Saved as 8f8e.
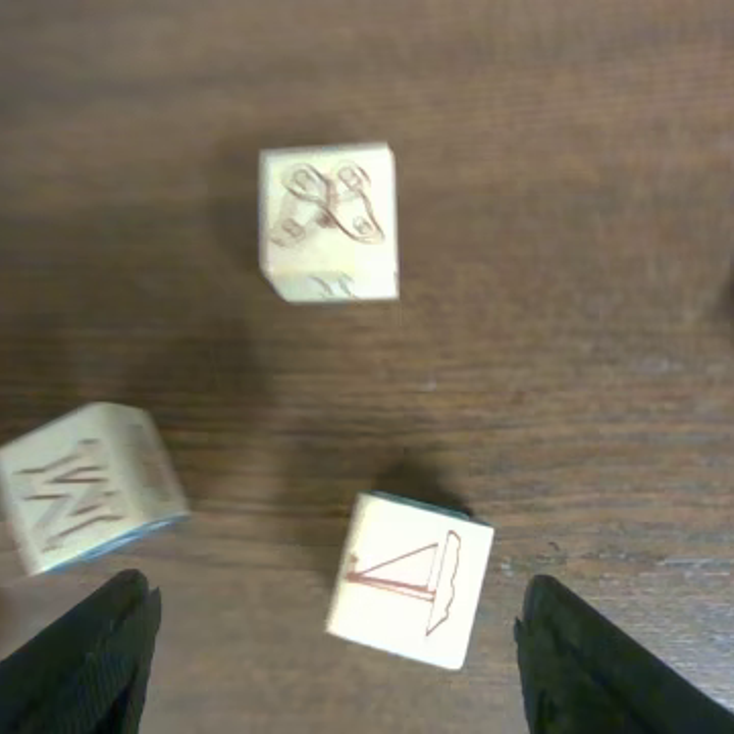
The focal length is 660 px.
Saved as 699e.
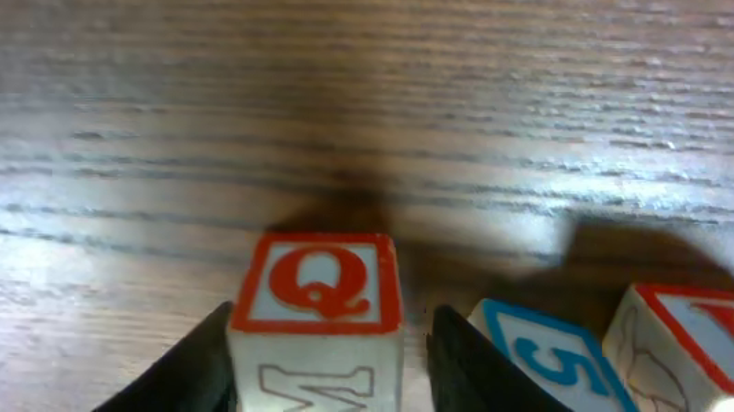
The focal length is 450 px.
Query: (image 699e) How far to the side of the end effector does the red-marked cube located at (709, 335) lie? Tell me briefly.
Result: Estimate: 7.4 cm right.
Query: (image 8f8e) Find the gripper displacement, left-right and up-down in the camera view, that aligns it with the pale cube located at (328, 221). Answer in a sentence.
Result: Translate 0.1 cm left and 3.8 cm up.
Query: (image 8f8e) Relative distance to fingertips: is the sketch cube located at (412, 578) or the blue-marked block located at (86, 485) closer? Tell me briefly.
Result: Nearer: the sketch cube
